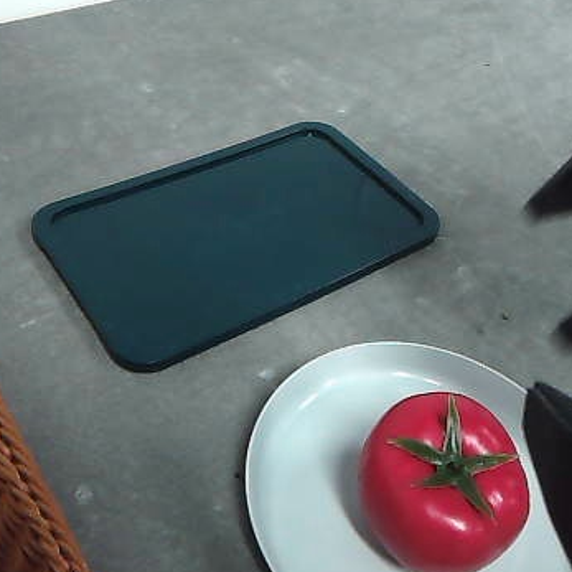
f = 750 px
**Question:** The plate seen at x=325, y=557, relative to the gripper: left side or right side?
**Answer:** right

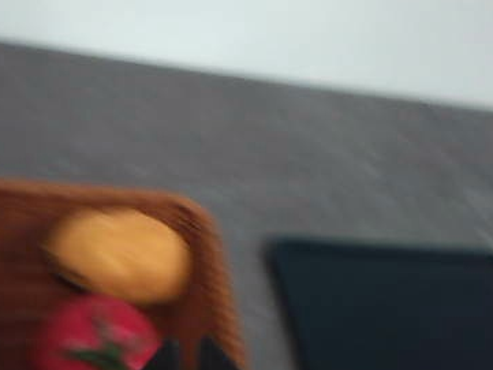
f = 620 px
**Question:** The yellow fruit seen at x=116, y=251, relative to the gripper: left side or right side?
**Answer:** left

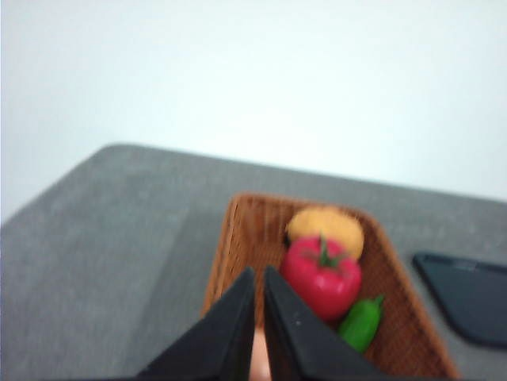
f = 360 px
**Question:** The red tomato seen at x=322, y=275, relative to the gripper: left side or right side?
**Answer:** right

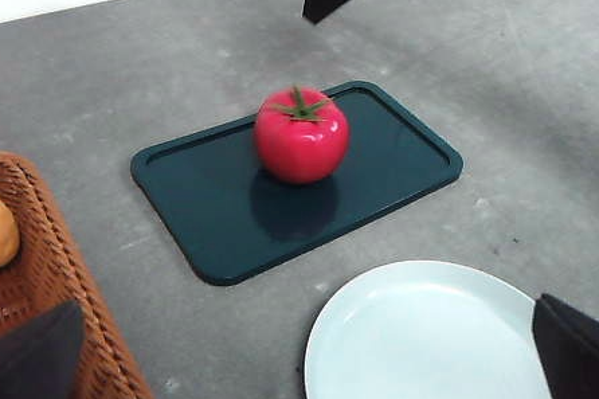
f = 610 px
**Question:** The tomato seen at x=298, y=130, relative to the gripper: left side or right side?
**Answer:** left

